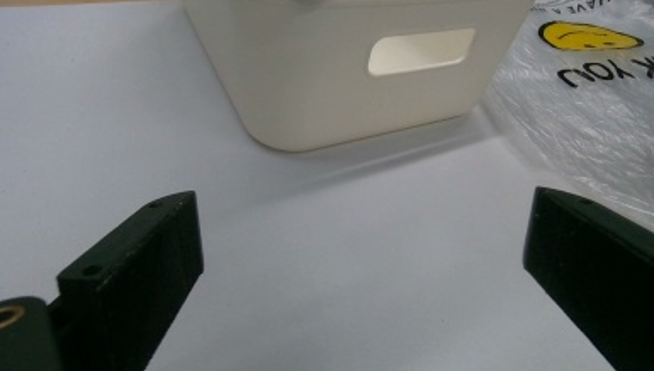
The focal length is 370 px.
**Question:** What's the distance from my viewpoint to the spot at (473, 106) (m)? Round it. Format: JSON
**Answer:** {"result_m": 0.27}

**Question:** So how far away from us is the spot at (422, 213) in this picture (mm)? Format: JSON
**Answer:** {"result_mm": 207}

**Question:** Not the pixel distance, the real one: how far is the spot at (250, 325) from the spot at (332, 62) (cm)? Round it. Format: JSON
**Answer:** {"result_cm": 13}

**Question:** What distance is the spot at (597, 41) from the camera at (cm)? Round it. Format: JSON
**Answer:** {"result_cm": 41}

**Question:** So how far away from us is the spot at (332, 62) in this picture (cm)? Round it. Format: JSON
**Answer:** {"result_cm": 18}

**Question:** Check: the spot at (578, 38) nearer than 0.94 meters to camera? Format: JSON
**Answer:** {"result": true}

